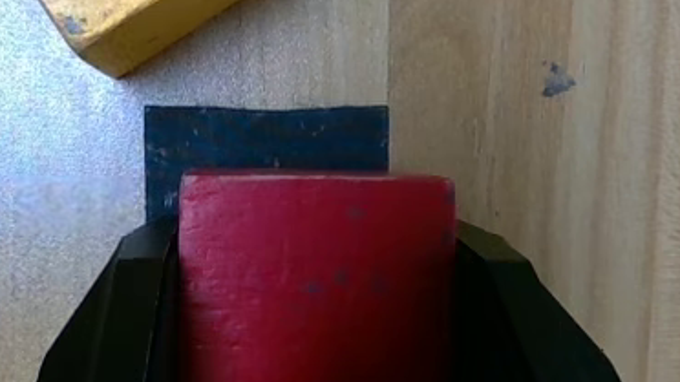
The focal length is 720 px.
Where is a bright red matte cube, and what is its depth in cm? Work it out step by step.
Location: (313, 307)
Opposite edges: (180, 306), (449, 310)
Apparent size = sqrt((449 - 180)^2 + (310 - 306)^2) = 269 px
Physical size ≈ 4.1 cm
Distance from the camera = focal length * physical size / apparent size = 720 * 4.1 / 269 = 11.0 cm
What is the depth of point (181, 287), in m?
0.11
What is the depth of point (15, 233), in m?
0.14
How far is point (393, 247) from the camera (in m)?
0.11
